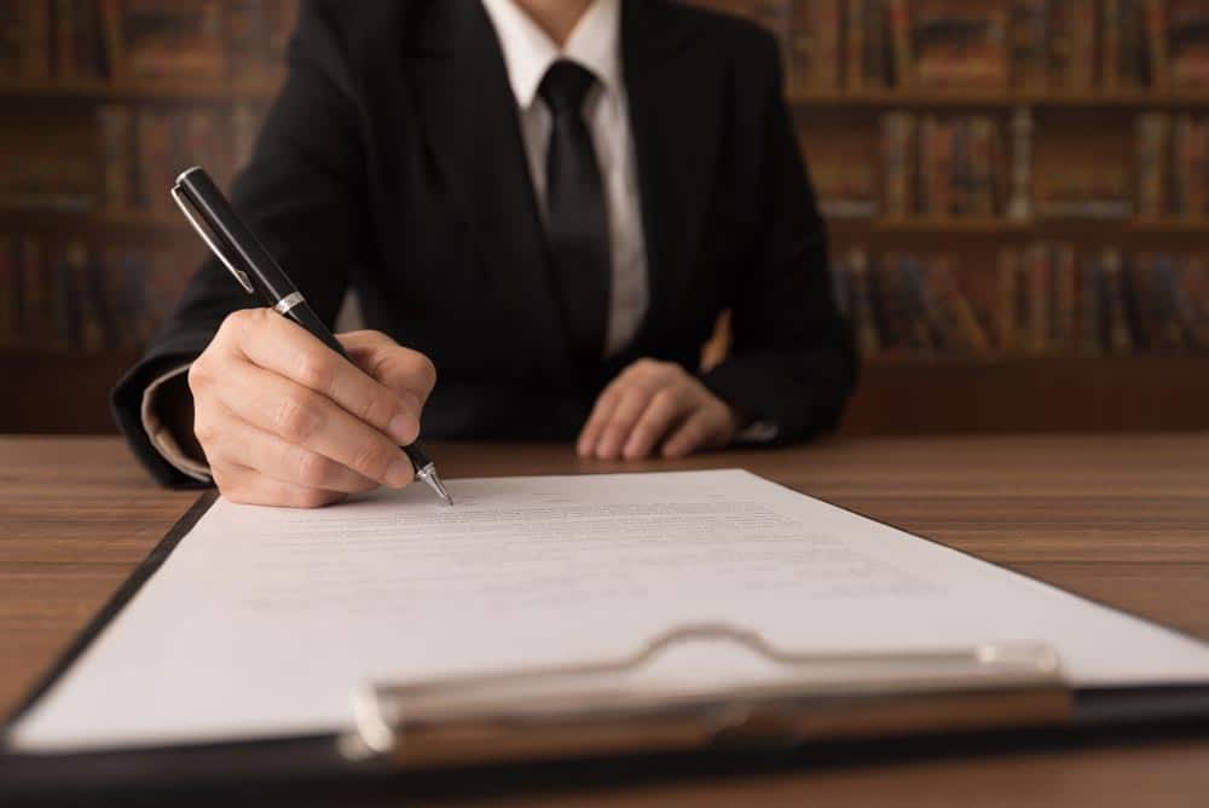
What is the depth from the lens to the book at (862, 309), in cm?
250.6
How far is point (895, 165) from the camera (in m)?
2.477
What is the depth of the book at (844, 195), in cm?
252.3
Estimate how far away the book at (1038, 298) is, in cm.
252.0
